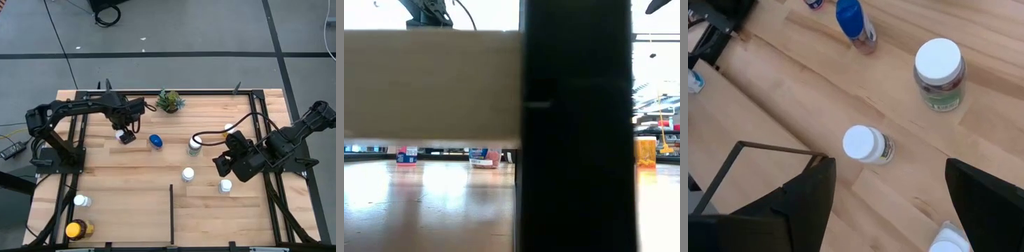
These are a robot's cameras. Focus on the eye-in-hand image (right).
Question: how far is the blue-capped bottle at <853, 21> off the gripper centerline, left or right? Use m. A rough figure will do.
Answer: Left 0.04 meters

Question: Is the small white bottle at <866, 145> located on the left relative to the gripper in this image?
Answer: Yes

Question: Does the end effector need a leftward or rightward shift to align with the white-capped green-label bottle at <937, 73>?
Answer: Right

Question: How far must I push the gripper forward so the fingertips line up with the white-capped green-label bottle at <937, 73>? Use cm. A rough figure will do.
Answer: 16 centimeters

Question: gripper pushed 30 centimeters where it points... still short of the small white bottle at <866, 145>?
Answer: No

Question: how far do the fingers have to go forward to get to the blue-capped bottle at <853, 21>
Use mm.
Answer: 282 millimeters

